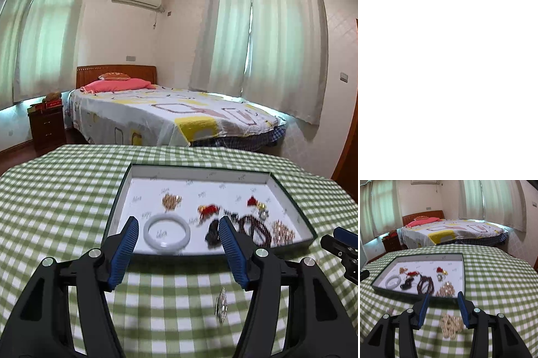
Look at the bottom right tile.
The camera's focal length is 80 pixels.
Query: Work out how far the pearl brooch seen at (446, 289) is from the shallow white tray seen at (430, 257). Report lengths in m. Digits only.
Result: 0.191
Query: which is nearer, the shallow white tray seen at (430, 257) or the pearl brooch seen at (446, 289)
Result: pearl brooch
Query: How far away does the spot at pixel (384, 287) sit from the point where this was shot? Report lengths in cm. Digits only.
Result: 23.8
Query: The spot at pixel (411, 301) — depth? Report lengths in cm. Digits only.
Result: 19.7
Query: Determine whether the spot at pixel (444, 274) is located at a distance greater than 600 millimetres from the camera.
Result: No
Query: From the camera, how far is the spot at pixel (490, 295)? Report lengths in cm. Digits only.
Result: 20.0
